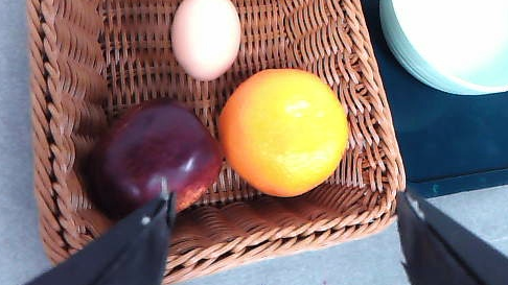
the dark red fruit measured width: 0.07 meters.
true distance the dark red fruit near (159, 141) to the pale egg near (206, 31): 0.08 meters.
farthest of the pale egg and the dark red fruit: The pale egg.
